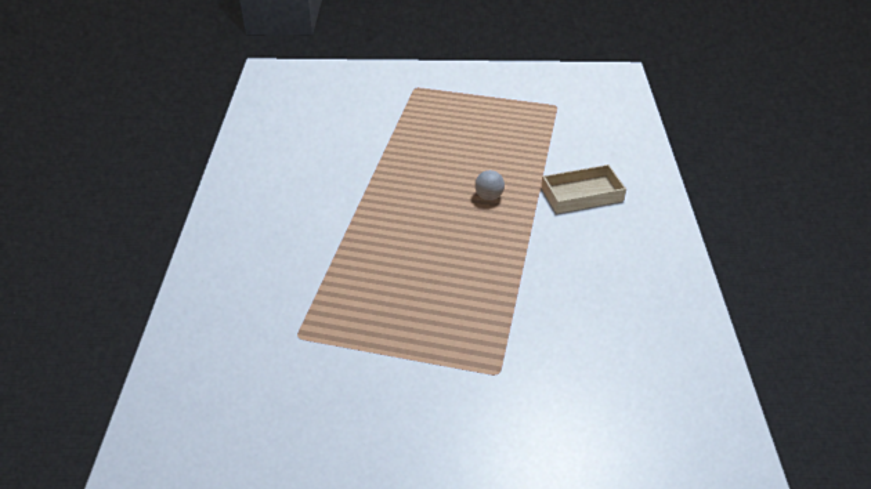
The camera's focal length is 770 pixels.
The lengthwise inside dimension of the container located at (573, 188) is 3.6 in.
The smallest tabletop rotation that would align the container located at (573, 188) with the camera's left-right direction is 15 degrees.
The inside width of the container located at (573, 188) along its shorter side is 2.0 in.
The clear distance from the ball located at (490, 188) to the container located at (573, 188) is 2.2 in.
